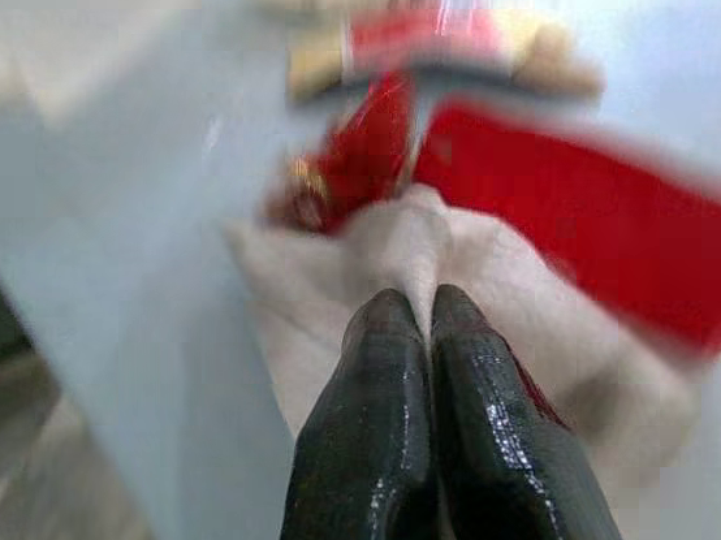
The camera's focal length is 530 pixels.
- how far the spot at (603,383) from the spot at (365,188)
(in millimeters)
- 78 millimeters
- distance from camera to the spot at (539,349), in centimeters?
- 11.1 centimeters
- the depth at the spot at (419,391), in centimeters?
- 6.5 centimeters
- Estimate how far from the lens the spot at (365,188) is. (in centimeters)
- 14.7 centimeters
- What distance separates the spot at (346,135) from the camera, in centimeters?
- 14.7 centimeters
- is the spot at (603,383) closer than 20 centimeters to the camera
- yes
